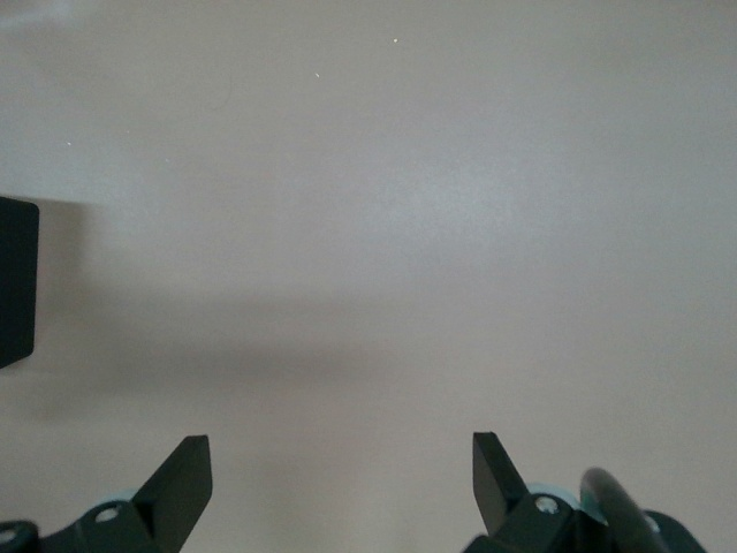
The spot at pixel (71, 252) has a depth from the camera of 25in.
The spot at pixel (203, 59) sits 24in from the camera.
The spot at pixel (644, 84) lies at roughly 23in from the camera.
